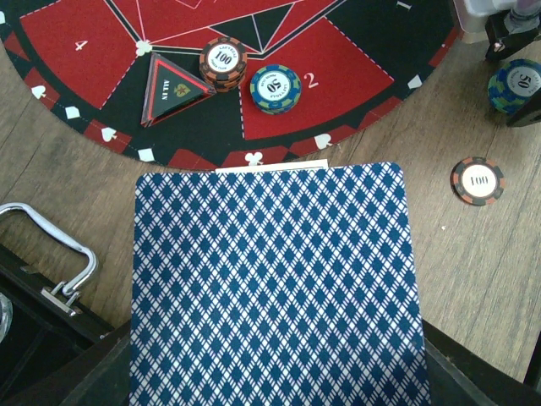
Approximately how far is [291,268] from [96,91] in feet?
1.003

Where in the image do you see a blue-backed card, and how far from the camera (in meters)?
(270, 288), 0.070 meters

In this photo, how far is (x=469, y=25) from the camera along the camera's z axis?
18.3cm

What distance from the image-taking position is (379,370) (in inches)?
2.58

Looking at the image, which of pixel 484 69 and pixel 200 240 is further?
pixel 484 69

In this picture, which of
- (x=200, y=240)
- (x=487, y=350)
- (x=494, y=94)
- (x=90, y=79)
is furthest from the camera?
(x=90, y=79)

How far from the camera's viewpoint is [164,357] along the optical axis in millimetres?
67

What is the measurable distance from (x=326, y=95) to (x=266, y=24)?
0.089 metres

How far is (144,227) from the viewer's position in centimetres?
7.4

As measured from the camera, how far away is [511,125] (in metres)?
0.259

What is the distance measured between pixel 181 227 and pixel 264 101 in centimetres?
21.9

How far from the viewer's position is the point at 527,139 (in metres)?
0.269

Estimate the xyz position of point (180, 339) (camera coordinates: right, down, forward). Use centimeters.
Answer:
(-1.9, 2.8, 6.8)

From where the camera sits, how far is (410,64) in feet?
0.933

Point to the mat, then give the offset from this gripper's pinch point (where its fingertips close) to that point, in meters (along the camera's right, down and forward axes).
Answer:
(84, 50), offset (-0.179, -0.181, 0.214)

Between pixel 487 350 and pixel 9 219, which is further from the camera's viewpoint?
pixel 9 219

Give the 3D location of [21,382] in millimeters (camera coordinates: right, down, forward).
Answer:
(-186, 130, 241)

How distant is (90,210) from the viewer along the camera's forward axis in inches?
11.13

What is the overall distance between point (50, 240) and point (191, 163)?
0.138m
